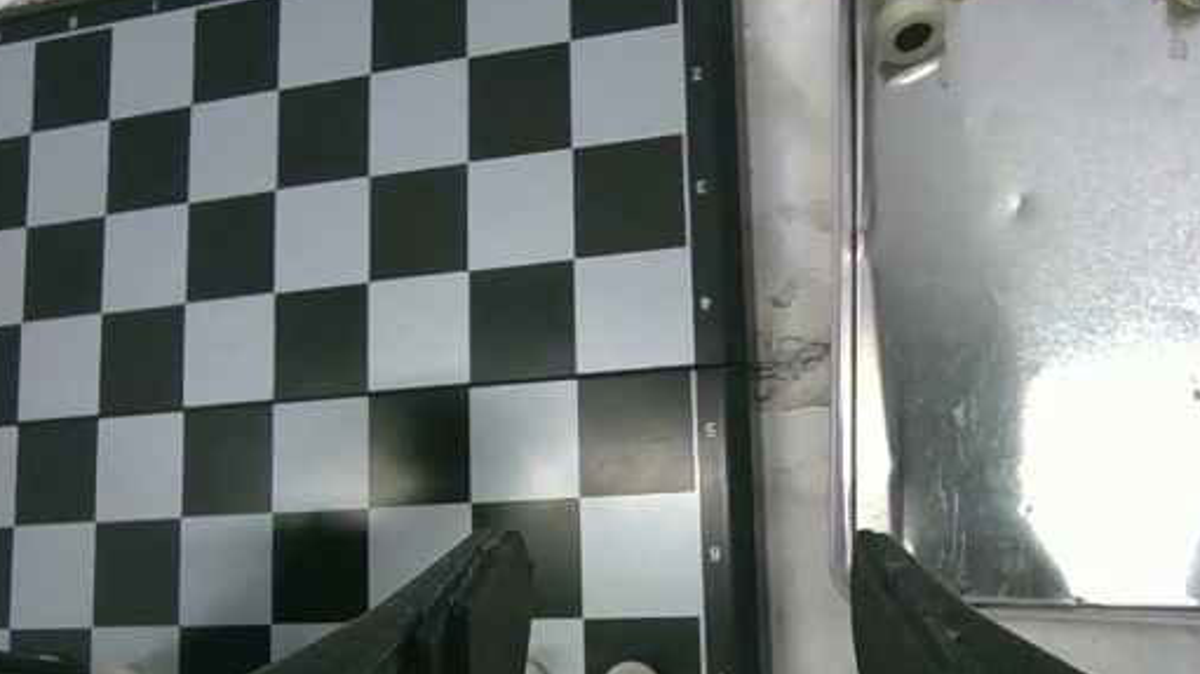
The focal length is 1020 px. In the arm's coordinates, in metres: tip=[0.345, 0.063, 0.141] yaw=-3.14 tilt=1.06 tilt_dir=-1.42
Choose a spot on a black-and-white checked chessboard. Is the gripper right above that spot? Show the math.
Black-and-white checked chessboard: at (339, 243)
Where the gripper would land: (821, 571)
Offset right in the picture ≈ -0.136 m
Offset up in the picture ≈ 0.095 m
Picture right, in the arm's axes = (cos(yaw), sin(yaw)) = (cos(-3.14), sin(-3.14)) = (-1.000, -0.002)
Picture up, in the arm's axes = (-sin(yaw), cos(yaw)) = (0.002, -1.000)
Move = offset right × picture right + offset up × picture up = -0.136 × (-1.000, -0.002) + 0.095 × (0.002, -1.000) = (0.136, -0.095) m
New position = tip + move = (0.345, 0.063) + (0.136, -0.095) = (0.481, -0.032) m
Distance to move = √(0.136² + (-0.095)²) = 0.166 m
Lined up (within 0.02 m)? 0.166 ≥ 0.02, so no
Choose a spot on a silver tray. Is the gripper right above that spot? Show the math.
Silver tray: at (1128, 353)
Where the gripper would land: (821, 571)
Offset right in the picture ≈ 0.079 m
Offset up in the picture ≈ 0.053 m
Picture right, in the arm's axes = (cos(yaw), sin(yaw)) = (cos(-3.14), sin(-3.14)) = (-1.000, -0.002)
Picture up, in the arm's axes = (-sin(yaw), cos(yaw)) = (0.002, -1.000)
Move = offset right × picture right + offset up × picture up = 0.079 × (-1.000, -0.002) + 0.053 × (0.002, -1.000) = (-0.079, -0.053) m
New position = tip + move = (0.345, 0.063) + (-0.079, -0.053) = (0.266, 0.010) m
Distance to move = √((-0.079)² + (-0.053)²) = 0.095 m
Lined up (within 0.02 m)? 0.095 ≥ 0.02, so no
